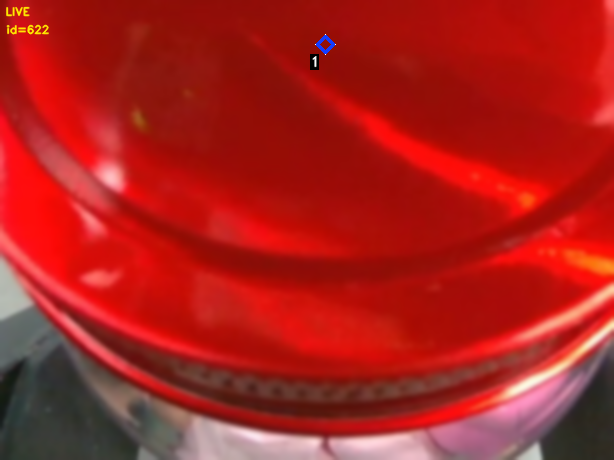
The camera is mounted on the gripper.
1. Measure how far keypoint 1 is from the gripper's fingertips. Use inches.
3.9
